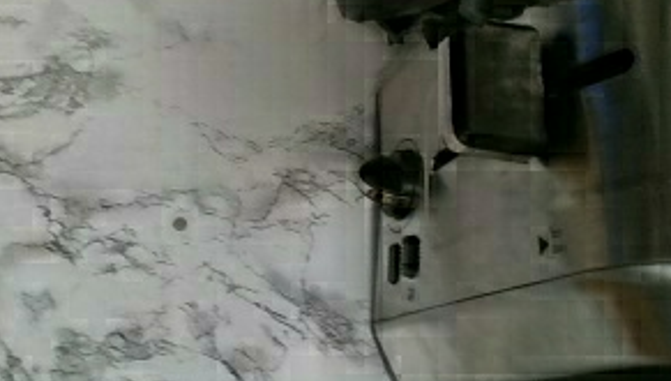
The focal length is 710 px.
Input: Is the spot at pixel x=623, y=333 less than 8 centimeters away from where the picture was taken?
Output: No
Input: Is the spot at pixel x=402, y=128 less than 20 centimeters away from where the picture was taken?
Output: No
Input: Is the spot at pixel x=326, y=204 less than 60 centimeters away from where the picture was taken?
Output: Yes
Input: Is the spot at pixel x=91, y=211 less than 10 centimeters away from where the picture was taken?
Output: No
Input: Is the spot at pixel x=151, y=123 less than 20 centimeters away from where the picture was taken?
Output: No
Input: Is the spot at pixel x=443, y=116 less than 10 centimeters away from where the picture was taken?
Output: No
